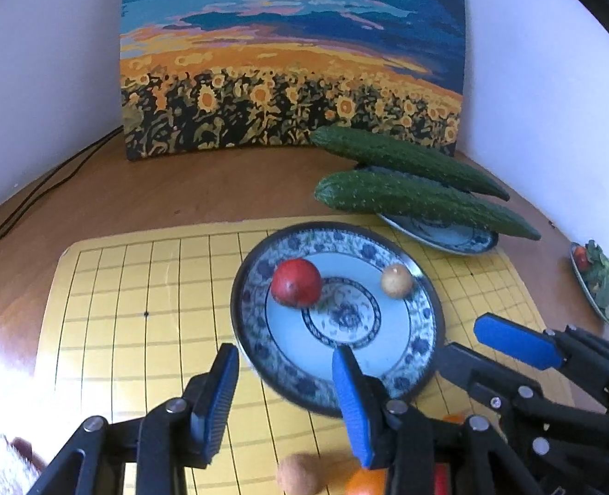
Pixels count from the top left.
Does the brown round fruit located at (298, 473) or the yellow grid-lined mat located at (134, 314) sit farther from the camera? yellow grid-lined mat
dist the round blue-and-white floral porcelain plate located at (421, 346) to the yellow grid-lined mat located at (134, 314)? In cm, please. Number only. 19.7
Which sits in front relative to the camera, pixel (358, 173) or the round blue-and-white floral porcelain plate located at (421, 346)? round blue-and-white floral porcelain plate located at (421, 346)
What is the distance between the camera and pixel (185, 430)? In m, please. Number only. 0.064
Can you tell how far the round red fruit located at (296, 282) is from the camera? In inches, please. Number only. 6.5
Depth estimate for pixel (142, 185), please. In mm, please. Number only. 258
